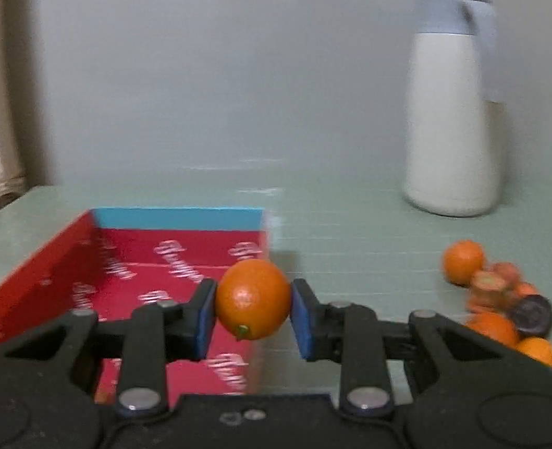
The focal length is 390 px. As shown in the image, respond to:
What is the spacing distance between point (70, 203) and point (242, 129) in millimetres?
281

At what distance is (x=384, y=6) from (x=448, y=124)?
220mm

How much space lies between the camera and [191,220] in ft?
1.076

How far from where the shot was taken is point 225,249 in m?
0.336

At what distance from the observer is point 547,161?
1.730ft

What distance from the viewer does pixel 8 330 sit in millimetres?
206

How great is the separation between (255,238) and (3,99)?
1.753 ft

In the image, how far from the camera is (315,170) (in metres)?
0.580

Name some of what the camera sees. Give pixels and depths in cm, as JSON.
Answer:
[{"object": "red box", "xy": [68, 285], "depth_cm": 28.4}, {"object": "dark round fruit", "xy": [534, 314], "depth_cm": 21.9}, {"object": "green gridded table", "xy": [370, 228], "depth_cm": 41.7}, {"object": "grey lid", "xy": [441, 13], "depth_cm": 35.3}]

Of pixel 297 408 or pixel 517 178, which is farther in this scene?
pixel 517 178

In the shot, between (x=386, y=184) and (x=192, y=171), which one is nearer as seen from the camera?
(x=386, y=184)

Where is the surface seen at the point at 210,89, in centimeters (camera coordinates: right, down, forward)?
(-9.8, -20.1, 54.9)

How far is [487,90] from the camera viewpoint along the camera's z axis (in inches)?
12.69

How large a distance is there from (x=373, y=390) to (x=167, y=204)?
0.479 metres

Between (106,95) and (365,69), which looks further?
(106,95)

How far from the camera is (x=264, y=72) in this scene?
531 mm

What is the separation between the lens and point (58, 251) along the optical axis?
0.902 ft

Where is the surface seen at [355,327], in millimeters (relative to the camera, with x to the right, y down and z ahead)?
(20, 26, 93)
